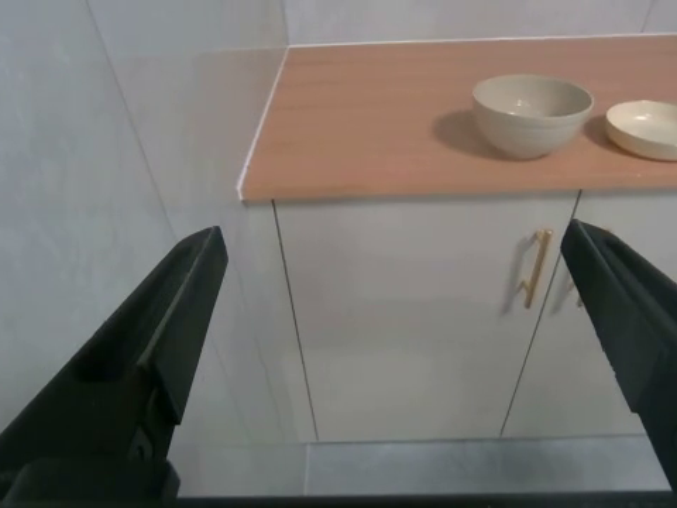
> Let me know the depth of pixel (442, 220).
Approximately 599 mm.
> Let me know the depth of pixel (649, 106).
Approximately 633 mm.
> Let me know the depth of pixel (516, 297).
Approximately 700 mm.
> Let me know the depth of pixel (241, 306).
Approximately 561 mm.
> Let me know the depth of the shallow cream dish at pixel (665, 127).
Approximately 626 mm.
> Let me know the depth of pixel (418, 75).
Approximately 830 mm.
